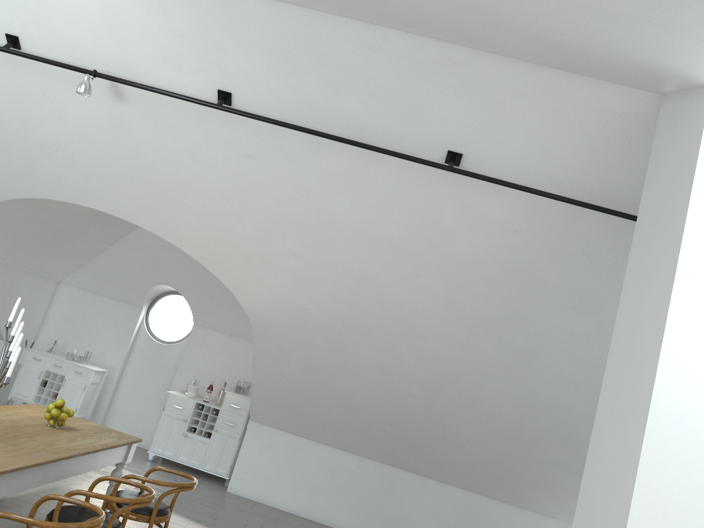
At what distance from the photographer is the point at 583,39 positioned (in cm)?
298

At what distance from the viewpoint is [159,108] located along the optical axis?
5148 mm

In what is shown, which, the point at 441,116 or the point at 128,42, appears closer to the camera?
the point at 441,116

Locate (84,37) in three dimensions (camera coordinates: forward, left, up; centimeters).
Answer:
(490, 215, 167)

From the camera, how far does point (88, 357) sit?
47434 mm

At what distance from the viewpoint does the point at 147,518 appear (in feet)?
14.4

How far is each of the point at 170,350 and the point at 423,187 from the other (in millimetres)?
5592

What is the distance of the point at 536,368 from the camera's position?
5.91 metres

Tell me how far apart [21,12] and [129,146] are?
1.32m

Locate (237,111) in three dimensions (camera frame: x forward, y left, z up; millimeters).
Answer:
(4781, 898, 1051)

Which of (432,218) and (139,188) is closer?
(432,218)

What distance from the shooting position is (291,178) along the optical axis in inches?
207

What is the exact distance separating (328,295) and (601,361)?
2637 millimetres

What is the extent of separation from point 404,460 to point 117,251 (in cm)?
480

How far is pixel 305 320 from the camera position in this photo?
251 inches

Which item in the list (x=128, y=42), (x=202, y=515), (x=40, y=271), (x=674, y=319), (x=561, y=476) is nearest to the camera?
(x=674, y=319)

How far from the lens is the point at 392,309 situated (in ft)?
19.4

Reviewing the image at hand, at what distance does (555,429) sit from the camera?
6.42 metres

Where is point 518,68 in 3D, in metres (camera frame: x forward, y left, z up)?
(4.14, -1.13, 1.21)

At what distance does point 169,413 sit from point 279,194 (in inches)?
168

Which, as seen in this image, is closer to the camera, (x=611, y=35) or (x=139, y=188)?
(x=611, y=35)

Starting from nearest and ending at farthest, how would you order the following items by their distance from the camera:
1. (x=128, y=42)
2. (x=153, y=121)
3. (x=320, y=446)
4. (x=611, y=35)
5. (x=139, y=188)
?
(x=611, y=35), (x=128, y=42), (x=153, y=121), (x=139, y=188), (x=320, y=446)

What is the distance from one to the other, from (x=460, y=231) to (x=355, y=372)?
7.74ft
